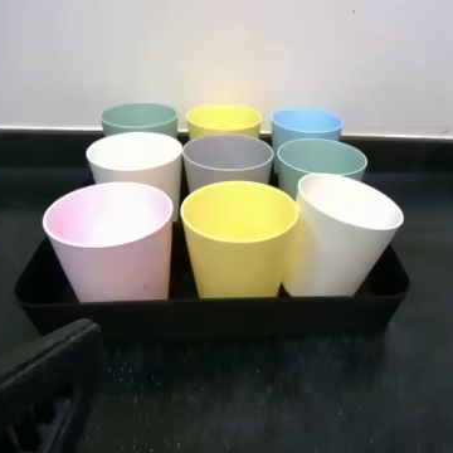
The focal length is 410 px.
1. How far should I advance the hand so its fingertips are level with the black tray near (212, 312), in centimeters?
13.6 cm
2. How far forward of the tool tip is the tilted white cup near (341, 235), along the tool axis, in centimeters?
15.5 cm
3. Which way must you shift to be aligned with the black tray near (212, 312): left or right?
left
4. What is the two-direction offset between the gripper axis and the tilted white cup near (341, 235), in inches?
right by 1.2 in, down by 1.7 in
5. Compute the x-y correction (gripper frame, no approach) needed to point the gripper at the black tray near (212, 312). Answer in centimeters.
left by 5.0 cm, down by 9.2 cm
